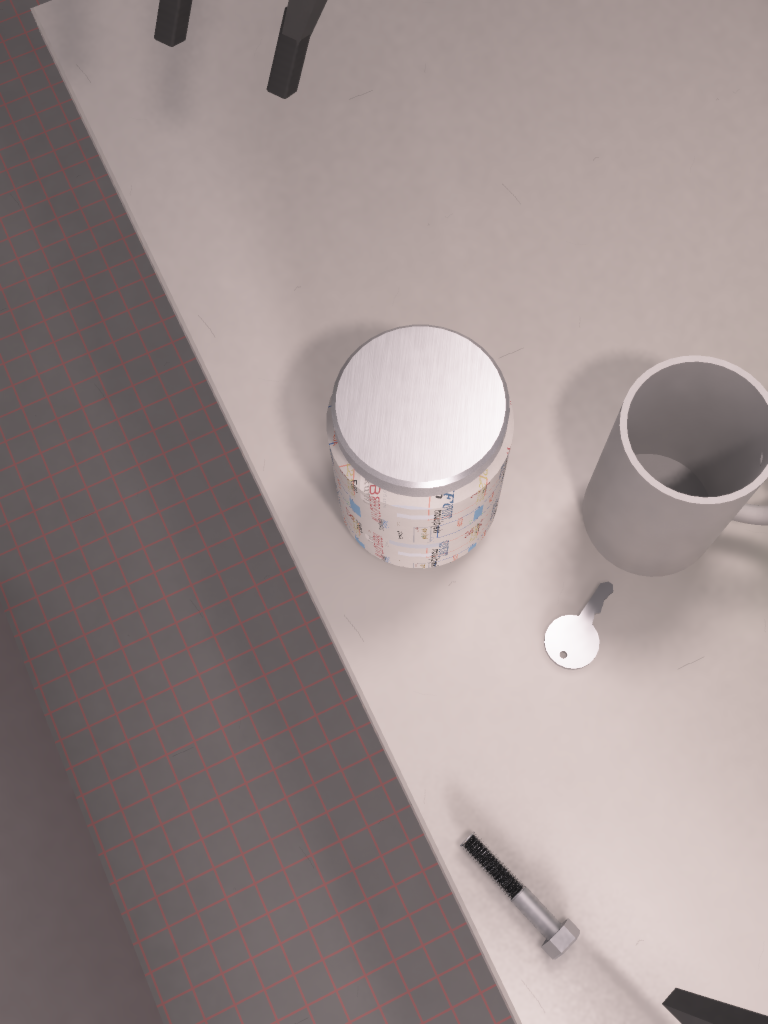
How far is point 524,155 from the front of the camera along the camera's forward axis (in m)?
0.666

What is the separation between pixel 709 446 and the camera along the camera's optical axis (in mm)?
563

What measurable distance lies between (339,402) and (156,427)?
3.477ft

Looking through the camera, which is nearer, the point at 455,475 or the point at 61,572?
the point at 455,475

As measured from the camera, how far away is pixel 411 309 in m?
0.635

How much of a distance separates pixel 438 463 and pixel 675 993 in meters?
0.222

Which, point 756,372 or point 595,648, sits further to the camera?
point 756,372

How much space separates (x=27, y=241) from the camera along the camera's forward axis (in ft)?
5.267

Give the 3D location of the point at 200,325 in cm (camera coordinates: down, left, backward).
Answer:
(-10.3, 10.1, -63.4)

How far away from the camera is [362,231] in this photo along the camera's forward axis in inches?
25.65

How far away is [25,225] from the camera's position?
161.4 centimetres

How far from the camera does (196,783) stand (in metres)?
1.361

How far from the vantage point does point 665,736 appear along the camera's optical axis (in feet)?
1.827

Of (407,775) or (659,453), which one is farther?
(659,453)

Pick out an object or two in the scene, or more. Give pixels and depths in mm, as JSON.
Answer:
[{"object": "bolt", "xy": [525, 901], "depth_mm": 522}, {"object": "jar", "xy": [419, 444], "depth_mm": 483}]

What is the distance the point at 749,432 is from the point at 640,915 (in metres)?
0.227

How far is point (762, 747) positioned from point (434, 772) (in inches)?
6.24

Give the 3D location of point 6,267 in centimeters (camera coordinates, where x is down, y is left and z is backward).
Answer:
(-33.8, 52.2, -159.3)
